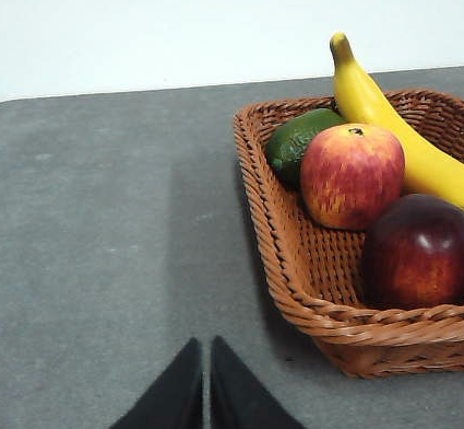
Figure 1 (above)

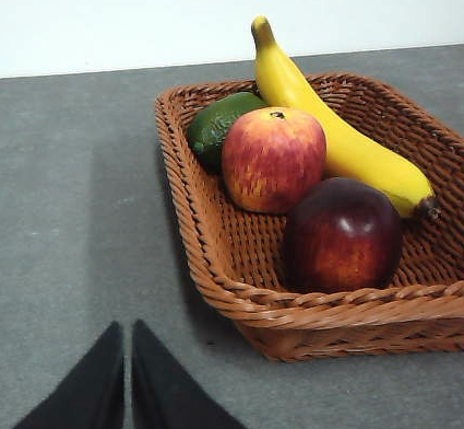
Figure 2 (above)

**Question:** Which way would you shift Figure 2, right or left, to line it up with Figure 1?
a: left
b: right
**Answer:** b

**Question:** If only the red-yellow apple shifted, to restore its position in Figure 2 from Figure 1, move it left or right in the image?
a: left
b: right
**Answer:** a

